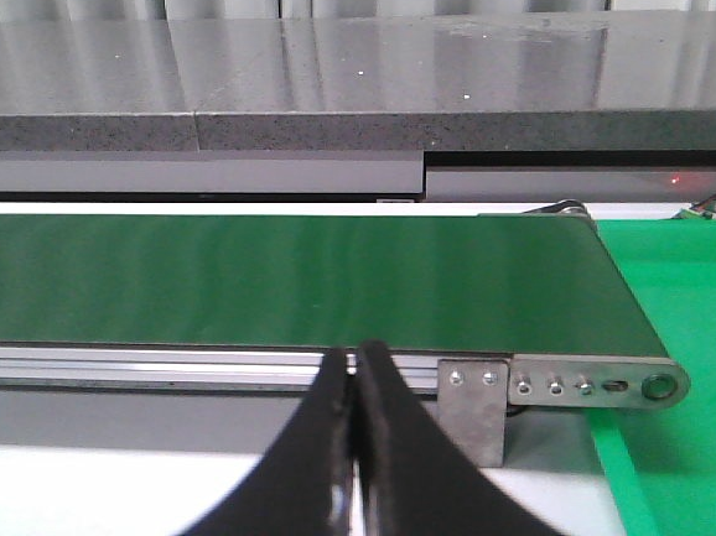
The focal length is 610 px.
Does the end effector have to travel left to line up with the metal bracket at pixel [472, 386]? True or false?

false

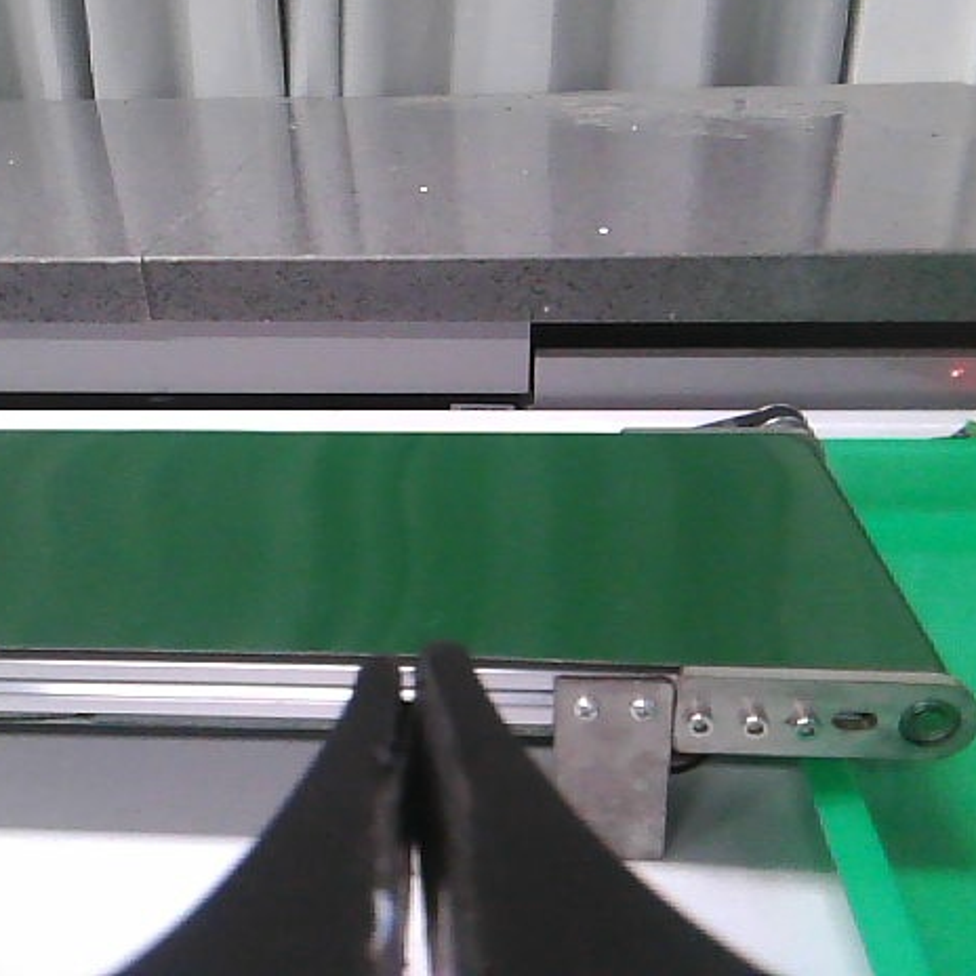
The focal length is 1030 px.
Does the end effector have to travel left to line up with the metal bracket at pixel [613, 722]? True or false?

false

